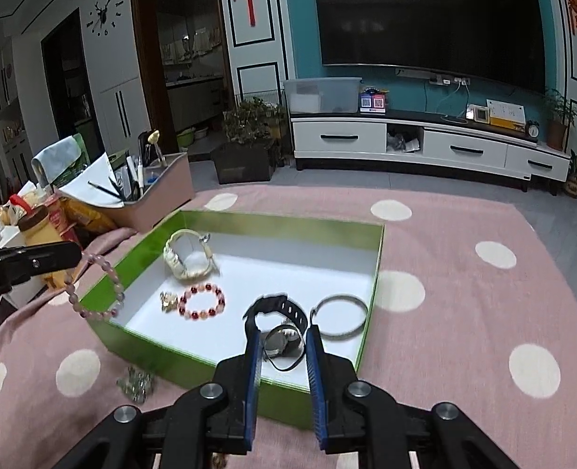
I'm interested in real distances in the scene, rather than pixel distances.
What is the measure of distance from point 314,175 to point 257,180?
0.37 meters

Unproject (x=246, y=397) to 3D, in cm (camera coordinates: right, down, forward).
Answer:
(-1.2, 4.8, 7.5)

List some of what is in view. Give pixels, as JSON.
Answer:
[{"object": "thin dark wire bangle", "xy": [284, 362]}, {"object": "silver bangle", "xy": [340, 315]}, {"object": "pale pink bead bracelet", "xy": [94, 287]}]

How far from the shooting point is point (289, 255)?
0.36 metres

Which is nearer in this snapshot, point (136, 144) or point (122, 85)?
point (122, 85)

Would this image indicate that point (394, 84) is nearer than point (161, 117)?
Yes

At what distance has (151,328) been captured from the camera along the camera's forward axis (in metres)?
0.29

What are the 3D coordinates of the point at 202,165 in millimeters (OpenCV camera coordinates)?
(-746, -605, 2402)

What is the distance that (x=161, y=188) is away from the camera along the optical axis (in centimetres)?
52.2

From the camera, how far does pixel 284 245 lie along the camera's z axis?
0.36 metres

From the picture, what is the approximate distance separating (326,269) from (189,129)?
128.88 inches

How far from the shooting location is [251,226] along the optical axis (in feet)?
1.19

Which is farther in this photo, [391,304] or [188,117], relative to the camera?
[188,117]

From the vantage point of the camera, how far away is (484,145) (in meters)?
1.47

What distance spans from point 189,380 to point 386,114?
1850 millimetres

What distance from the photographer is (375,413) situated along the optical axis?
2.51 inches

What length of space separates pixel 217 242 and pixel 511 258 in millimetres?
435

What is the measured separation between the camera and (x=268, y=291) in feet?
1.10
